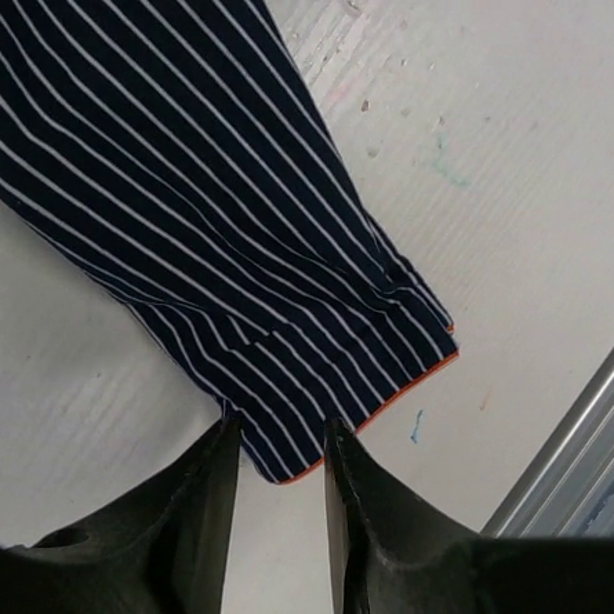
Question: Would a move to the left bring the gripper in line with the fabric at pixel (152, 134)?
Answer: Yes.

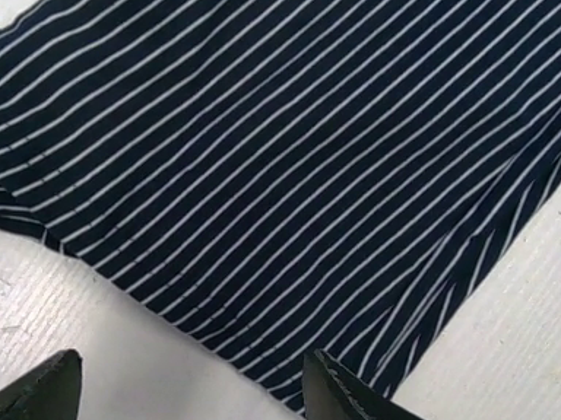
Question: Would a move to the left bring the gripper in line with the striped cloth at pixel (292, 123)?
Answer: No.

